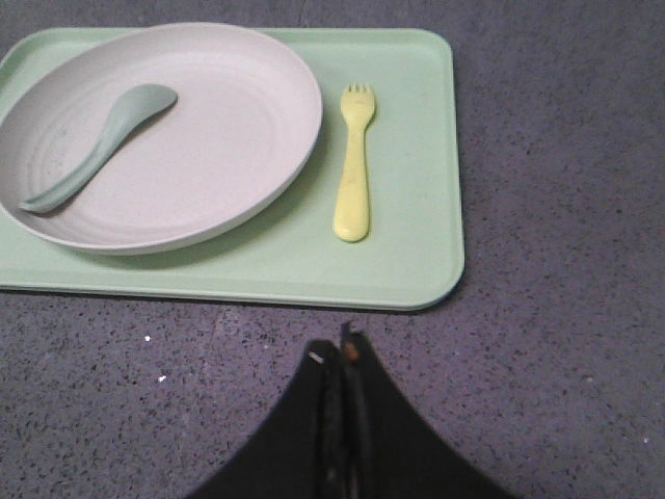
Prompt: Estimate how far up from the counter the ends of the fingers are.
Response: approximately 14 centimeters

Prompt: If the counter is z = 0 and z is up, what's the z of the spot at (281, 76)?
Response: approximately 2 centimeters

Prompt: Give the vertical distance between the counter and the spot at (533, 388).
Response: approximately 0 centimeters

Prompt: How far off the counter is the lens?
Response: approximately 26 centimeters

